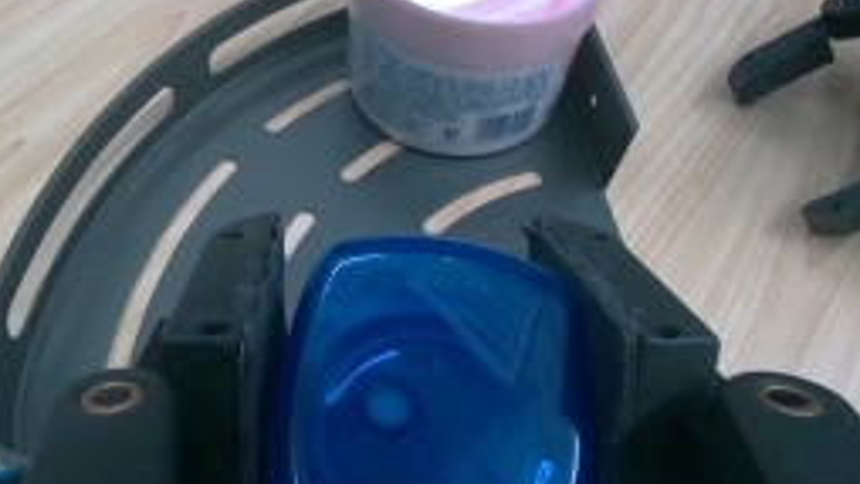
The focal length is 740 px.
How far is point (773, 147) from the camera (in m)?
0.32
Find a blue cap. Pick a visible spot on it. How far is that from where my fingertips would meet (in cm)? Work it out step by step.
Where the fingertips would meet: pixel (401, 303), depth ~ 11.4 cm
Blue cap: pixel (435, 421), depth ~ 8.5 cm
Ahead = object depth - fingertip depth = 8.5 - 11.4 = -2.9 cm
Right of the fingertips ~ 0.2 cm
Down from the fingertips ~ 1.2 cm
Distance = sqrt(ahead**2 + right**2 + down**2) = sqrt((-2.9)**2 + 0.2**2 + 1.2**2) = 3.1 cm
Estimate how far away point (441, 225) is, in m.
0.28
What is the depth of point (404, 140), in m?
0.30
